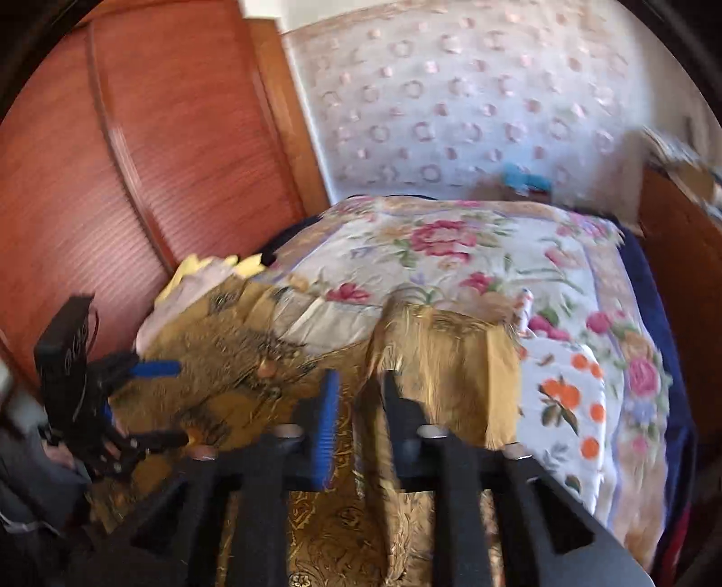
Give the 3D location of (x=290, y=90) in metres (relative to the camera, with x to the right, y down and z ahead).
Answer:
(-0.547, -1.576, 1.597)

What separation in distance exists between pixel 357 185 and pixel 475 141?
984 mm

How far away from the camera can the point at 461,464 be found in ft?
0.209

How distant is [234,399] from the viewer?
0.255 metres

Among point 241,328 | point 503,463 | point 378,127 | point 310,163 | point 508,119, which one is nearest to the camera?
point 503,463

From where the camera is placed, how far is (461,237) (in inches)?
36.78

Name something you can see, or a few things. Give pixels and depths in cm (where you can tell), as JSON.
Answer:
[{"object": "orange-print sheet", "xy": [568, 397], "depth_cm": 18.3}, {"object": "red wooden wardrobe", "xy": [135, 149]}, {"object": "yellow plush", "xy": [195, 266]}]

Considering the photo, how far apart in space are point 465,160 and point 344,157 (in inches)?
35.84

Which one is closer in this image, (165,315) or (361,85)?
(165,315)

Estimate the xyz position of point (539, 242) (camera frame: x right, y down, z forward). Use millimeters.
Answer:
(603, -211, 824)

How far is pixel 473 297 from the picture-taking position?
70.1 centimetres

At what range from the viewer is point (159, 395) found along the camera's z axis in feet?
0.887

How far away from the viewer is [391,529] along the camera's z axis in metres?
0.139

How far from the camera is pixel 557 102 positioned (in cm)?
102.5

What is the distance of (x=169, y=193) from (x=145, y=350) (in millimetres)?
704

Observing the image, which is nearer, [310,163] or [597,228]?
[597,228]

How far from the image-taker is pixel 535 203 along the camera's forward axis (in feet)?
3.307

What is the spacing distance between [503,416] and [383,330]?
150 mm
